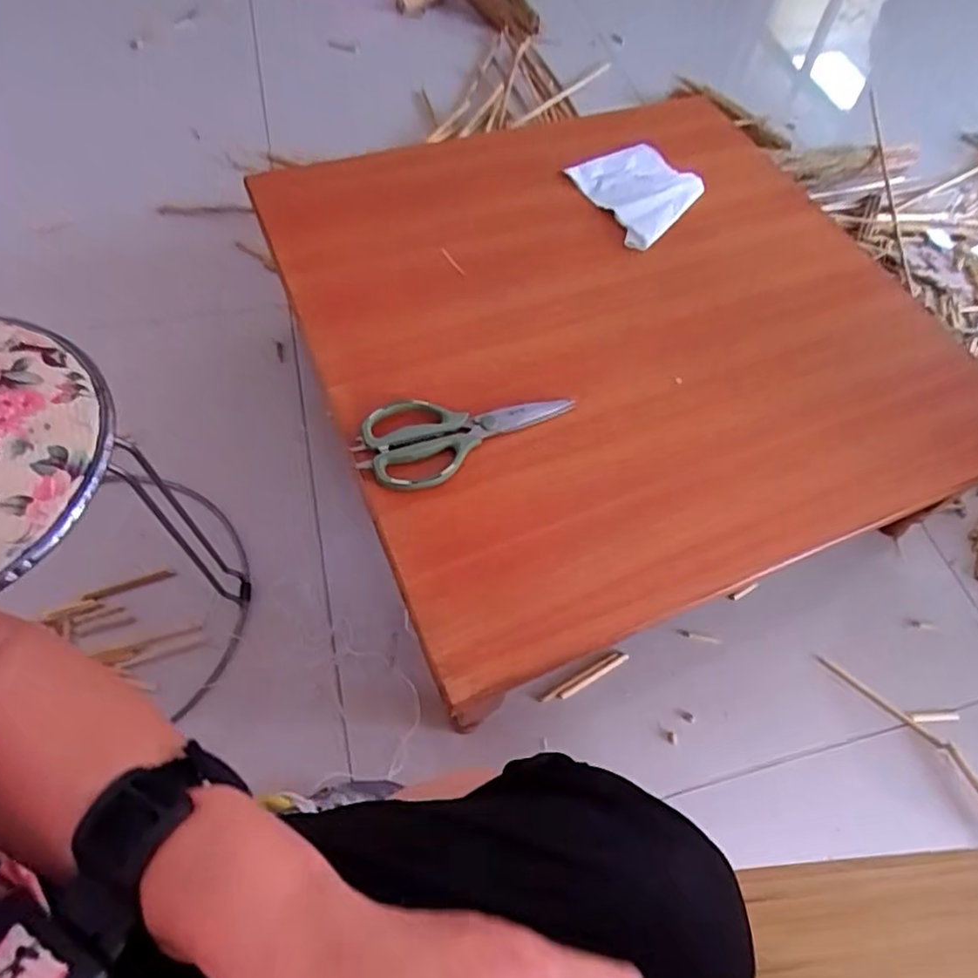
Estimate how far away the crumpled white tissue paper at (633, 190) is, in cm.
91.7
